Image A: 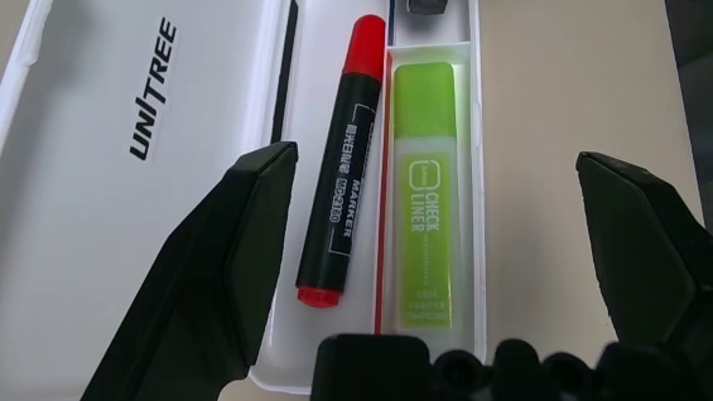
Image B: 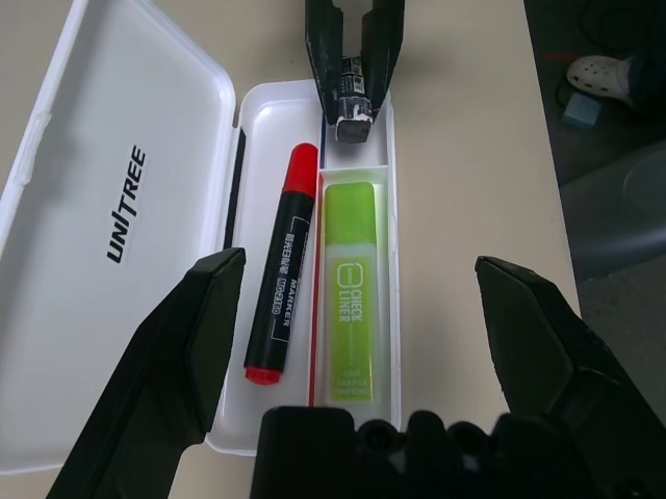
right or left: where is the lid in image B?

Left.

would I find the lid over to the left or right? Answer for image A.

Left.

